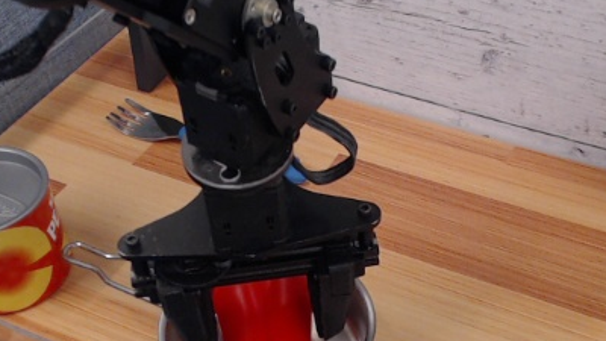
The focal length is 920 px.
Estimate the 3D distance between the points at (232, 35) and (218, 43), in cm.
0.5
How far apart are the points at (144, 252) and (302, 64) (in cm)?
10.4
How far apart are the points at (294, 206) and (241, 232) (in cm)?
3.1
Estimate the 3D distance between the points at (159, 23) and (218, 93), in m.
0.059
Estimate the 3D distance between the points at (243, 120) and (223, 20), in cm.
4.9
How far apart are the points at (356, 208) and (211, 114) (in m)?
0.084
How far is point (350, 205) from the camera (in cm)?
36.7
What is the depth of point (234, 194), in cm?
33.0
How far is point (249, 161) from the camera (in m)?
0.312
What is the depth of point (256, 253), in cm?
35.3
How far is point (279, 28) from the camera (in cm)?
27.6
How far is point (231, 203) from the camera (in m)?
0.333
